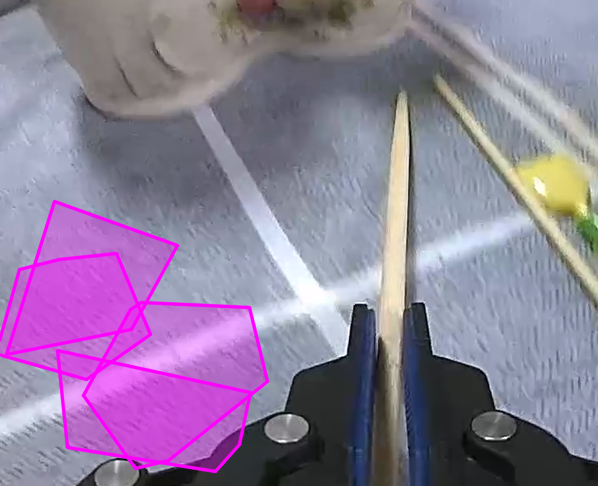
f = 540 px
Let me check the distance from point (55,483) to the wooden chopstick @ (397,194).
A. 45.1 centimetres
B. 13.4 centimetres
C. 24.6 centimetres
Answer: B
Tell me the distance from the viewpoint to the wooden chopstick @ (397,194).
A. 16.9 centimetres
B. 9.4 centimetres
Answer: A
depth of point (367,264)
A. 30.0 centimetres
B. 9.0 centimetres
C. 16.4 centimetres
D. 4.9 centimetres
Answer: C
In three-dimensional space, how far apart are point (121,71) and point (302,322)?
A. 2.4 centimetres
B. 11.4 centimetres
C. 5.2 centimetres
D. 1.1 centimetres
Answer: B
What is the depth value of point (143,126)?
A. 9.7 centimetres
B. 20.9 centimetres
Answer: B
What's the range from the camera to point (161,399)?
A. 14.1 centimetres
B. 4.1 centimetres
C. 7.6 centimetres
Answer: A
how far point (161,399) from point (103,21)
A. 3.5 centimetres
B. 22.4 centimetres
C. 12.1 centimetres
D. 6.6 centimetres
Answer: C
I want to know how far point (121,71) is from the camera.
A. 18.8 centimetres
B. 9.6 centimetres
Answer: A
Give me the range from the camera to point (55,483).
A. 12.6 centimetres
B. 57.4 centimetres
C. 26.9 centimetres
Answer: A
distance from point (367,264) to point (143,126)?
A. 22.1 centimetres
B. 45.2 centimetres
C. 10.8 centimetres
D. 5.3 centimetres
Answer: C
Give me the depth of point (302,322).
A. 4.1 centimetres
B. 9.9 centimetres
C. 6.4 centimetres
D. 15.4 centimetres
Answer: D
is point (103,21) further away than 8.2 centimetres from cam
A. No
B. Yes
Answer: B
